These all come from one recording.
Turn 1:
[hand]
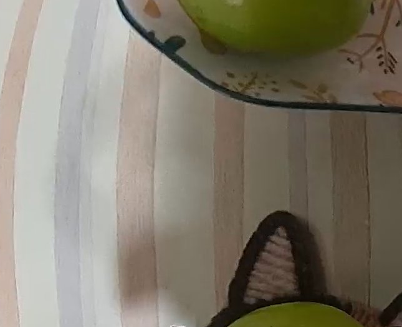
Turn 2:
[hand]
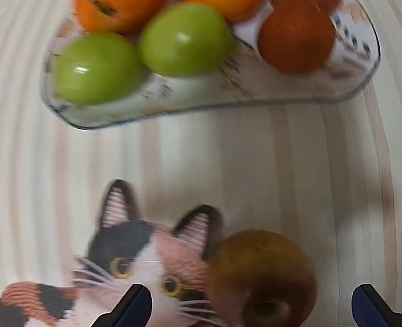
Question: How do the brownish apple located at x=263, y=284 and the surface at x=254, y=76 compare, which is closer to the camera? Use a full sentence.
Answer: Of the brownish apple located at x=263, y=284 and the surface at x=254, y=76, the shallower in depth is the brownish apple located at x=263, y=284.

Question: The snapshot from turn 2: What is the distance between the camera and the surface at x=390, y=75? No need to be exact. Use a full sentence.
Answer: The range from the camera to the surface at x=390, y=75 is 7 in.

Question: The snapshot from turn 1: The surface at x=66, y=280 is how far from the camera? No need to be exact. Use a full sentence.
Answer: The distance between the lens and the surface at x=66, y=280 is 6 in.

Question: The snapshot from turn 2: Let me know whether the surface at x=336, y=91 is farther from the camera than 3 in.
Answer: yep

